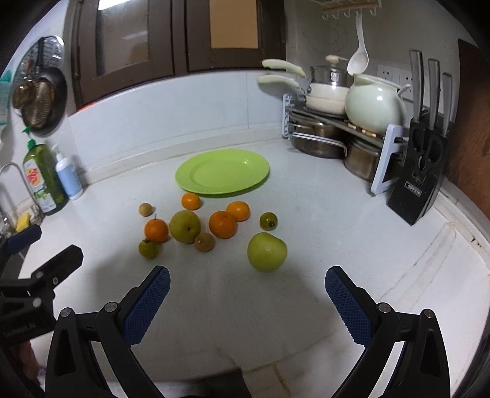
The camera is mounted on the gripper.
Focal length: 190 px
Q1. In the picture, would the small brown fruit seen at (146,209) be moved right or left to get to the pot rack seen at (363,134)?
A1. Right.

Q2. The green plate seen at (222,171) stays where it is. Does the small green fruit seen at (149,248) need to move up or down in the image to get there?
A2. Up.

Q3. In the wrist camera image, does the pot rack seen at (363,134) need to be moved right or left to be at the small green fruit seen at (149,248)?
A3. Left.

